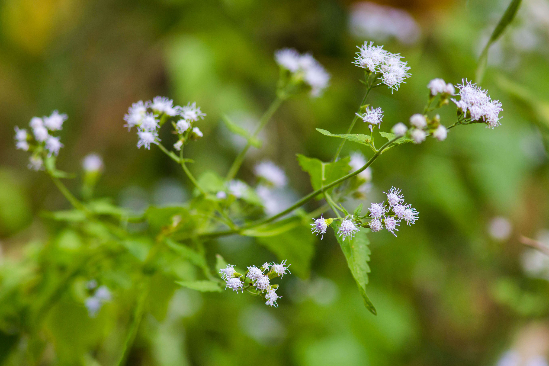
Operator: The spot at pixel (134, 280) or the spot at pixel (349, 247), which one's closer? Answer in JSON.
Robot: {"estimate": "spot at pixel (349, 247)"}
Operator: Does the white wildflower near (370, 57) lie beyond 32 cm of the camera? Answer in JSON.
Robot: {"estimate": false}
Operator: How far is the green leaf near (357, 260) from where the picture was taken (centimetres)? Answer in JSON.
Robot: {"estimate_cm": 16.1}
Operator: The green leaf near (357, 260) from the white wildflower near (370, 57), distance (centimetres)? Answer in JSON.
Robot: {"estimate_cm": 6.5}
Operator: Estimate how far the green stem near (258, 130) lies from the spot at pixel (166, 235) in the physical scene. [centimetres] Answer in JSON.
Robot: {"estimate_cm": 5.9}
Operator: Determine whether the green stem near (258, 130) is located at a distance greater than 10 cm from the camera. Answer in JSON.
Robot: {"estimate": true}
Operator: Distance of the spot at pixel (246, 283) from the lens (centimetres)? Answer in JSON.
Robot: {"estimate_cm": 16.8}
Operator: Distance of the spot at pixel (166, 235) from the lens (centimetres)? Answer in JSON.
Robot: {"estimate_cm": 20.2}
